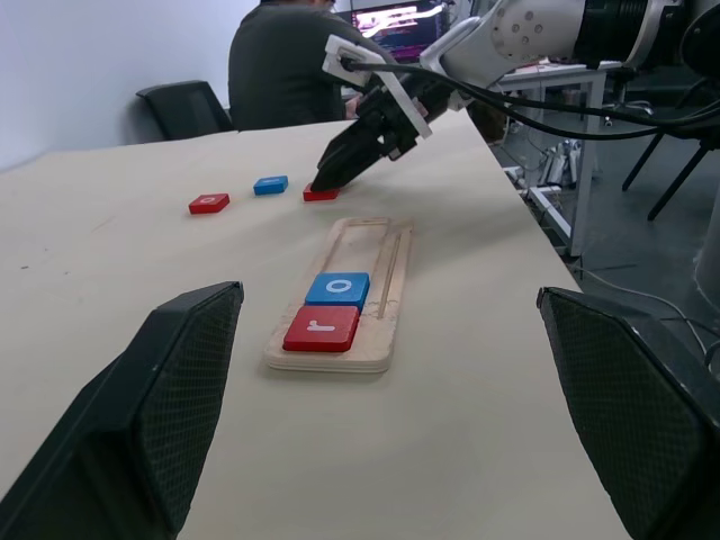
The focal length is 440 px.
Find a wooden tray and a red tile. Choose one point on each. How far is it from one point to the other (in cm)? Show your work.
Wooden tray: pixel (374, 246), depth ≈ 29.1 cm
Red tile: pixel (321, 329), depth ≈ 20.1 cm
Difference across the image ≈ 5.1 cm
Depth difference = 29.1 − 20.1 = 9.0 cm
Straight-line distance = √(difference across the image² + depth difference²) = √(5.1² + 9.0²) = 10.3 cm
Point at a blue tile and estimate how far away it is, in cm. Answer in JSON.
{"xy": [333, 289], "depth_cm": 23.1}
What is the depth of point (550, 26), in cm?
30.8
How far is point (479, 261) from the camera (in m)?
0.260
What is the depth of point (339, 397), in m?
0.175
